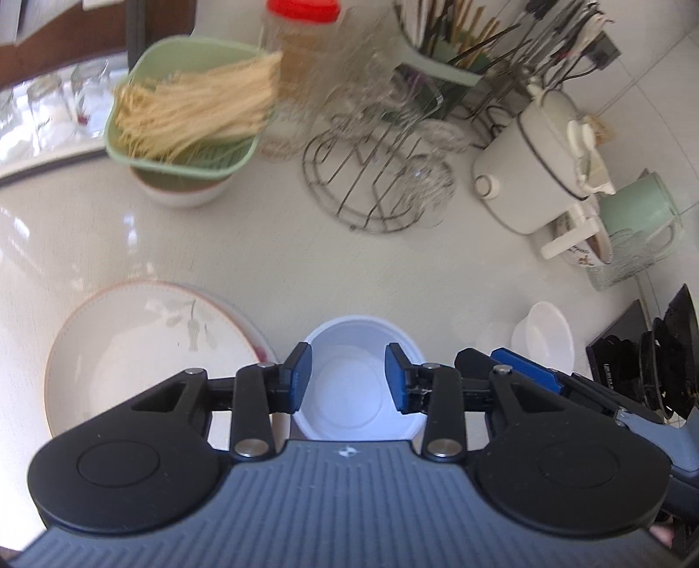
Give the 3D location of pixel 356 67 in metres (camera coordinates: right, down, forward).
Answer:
(0.008, -0.240, 0.328)

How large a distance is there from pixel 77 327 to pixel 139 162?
0.457ft

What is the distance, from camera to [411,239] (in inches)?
15.78

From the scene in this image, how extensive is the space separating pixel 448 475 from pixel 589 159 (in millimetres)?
593

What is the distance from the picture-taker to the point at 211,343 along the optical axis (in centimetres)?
23.9

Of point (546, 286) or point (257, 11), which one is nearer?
point (257, 11)

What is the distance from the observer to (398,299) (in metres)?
0.36

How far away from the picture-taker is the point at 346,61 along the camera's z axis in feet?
1.01

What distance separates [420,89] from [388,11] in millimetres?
143

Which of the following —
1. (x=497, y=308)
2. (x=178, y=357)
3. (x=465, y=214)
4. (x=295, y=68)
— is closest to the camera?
(x=178, y=357)

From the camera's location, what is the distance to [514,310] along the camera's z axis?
16.79 inches

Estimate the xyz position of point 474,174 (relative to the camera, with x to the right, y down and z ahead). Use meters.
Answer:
(0.206, -0.165, 0.500)

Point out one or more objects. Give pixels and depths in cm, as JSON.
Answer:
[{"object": "desk", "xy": [271, 258], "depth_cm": 32.3}]

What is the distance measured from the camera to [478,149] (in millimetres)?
559

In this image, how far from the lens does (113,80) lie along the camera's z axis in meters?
0.27

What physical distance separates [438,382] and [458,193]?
437 millimetres

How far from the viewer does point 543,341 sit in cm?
41.8
